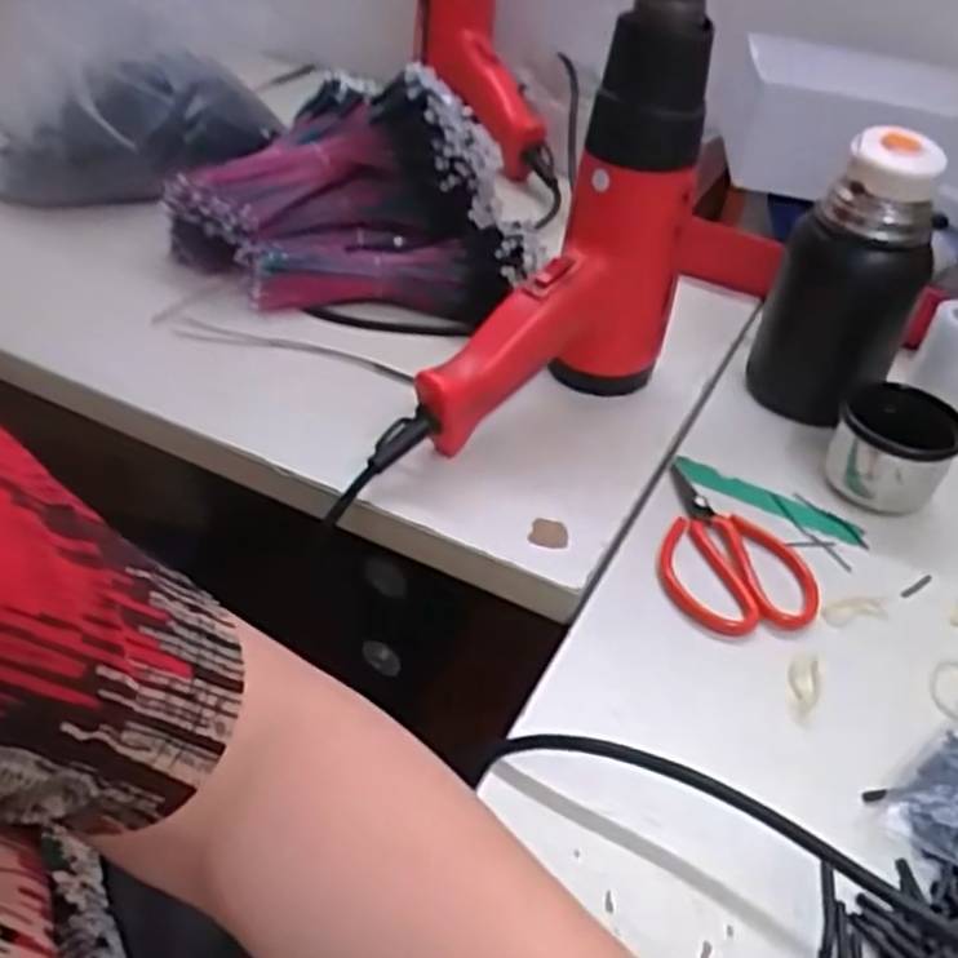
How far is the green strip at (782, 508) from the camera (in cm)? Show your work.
Opposite edges: (674, 460), (865, 541)
Actual size ≈ 12.3 cm
Apparent size = √((865 - 674)² + (541 - 460)²) = 207 px
Focal length ≈ 960 px
Distance = focal length · actual size / apparent size = 960 · 12.3 / 207 = 57.0 cm
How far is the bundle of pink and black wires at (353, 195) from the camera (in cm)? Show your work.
Opposite edges: (170, 248), (542, 248)
Actual size ≈ 27.2 cm
Apparent size = 542 - 170 = 372 px
Distance = focal length · actual size / apparent size = 960 · 27.2 / 372 = 70.2 cm
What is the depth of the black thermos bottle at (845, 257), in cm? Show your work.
Opposite edges: (916, 131), (788, 419)
Actual size ≈ 19.5 cm
Apparent size = √((916 - 788)² + (419 - 131)²) = 315 px
Distance = focal length · actual size / apparent size = 960 · 19.5 / 315 = 59.4 cm
